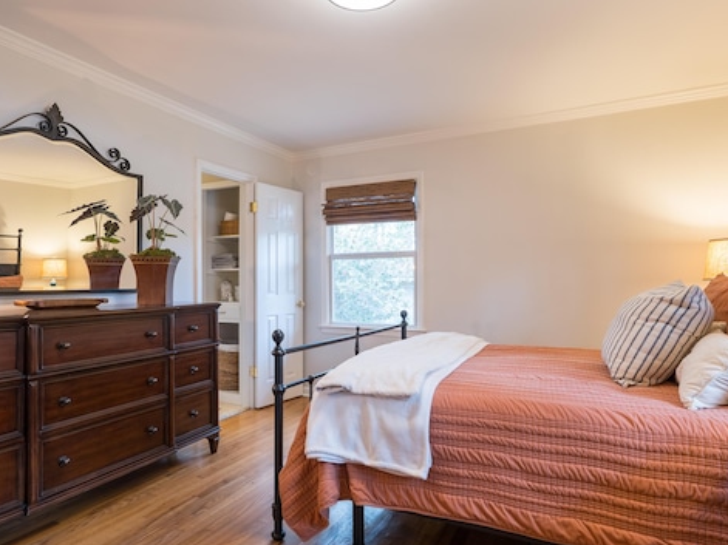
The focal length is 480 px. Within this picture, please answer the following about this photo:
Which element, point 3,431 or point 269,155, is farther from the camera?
point 269,155

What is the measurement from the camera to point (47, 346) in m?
2.05

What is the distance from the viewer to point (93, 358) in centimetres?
225

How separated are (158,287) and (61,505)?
121 centimetres

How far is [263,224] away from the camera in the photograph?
4.13 meters

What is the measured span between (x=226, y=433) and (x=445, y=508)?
2221 millimetres

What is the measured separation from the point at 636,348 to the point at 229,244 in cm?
367

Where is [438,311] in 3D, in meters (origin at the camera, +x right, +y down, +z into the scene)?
(0.63, 0.34, 4.16)

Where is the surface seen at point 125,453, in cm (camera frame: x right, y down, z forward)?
(-124, 94, 241)

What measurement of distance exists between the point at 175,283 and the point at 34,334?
133cm

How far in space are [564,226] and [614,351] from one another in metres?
1.90

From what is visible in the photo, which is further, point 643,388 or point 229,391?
point 229,391

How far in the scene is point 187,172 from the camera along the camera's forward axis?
11.4 feet

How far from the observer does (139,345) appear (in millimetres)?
2495

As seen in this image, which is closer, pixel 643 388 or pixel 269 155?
pixel 643 388

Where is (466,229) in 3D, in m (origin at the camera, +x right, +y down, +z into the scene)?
(0.85, -0.36, 4.07)

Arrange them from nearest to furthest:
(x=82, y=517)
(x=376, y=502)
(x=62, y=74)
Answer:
1. (x=376, y=502)
2. (x=82, y=517)
3. (x=62, y=74)

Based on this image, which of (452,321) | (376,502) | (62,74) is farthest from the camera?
(452,321)

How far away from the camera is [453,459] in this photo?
1.70 meters

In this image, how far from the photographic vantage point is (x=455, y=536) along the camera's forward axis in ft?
6.92

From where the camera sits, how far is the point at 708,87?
10.9 feet

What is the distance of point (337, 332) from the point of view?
4.52m

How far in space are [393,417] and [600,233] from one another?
8.71 ft
